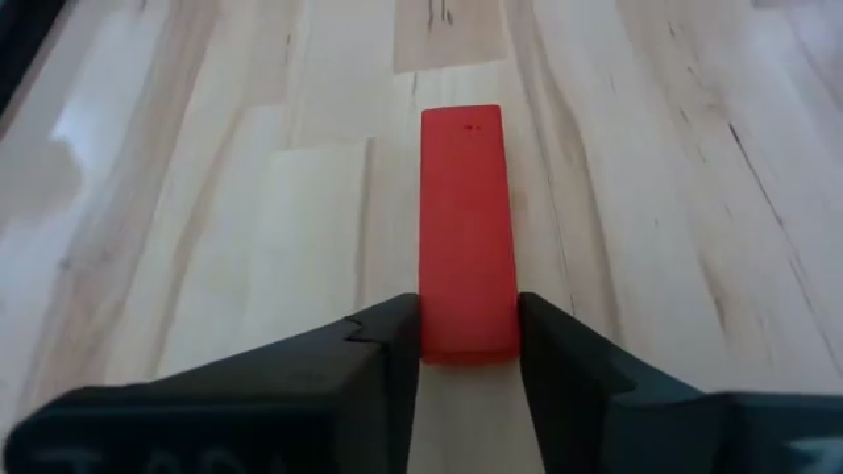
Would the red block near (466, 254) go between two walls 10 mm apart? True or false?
false
